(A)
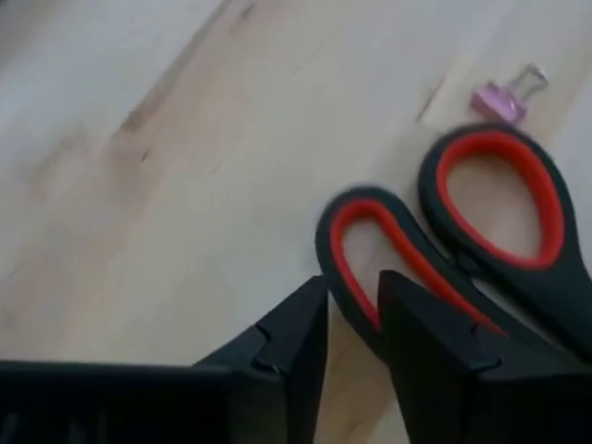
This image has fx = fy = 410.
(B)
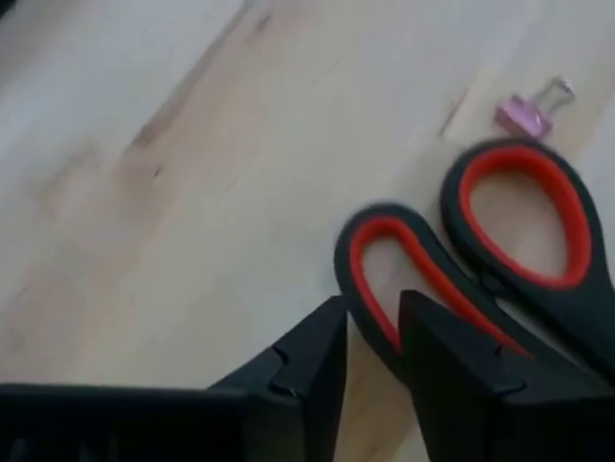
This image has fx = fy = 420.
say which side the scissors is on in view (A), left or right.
Right

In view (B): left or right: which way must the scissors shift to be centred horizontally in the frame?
Left

